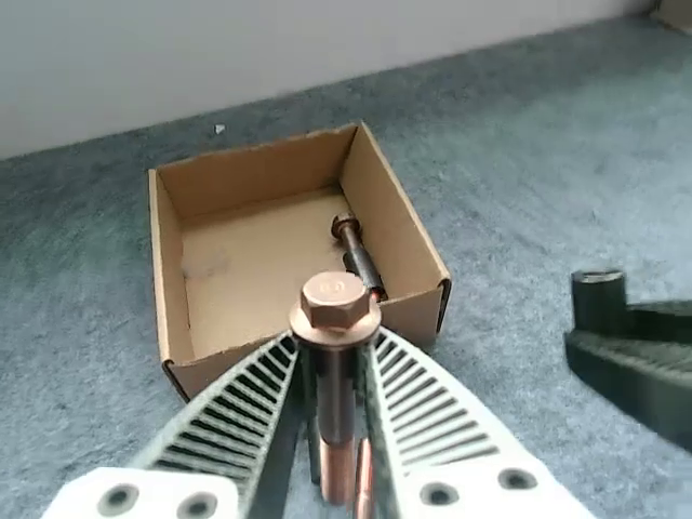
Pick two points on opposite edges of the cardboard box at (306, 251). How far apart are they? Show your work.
Real span ~ 15.1 cm
Edge pixels: (155, 285), (422, 225)
Span in the image = sqrt((422 - 155)**2 + (285 - 225)**2) = 274 px
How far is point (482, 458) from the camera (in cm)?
8.1
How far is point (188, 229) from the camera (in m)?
0.355
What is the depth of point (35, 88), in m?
0.392
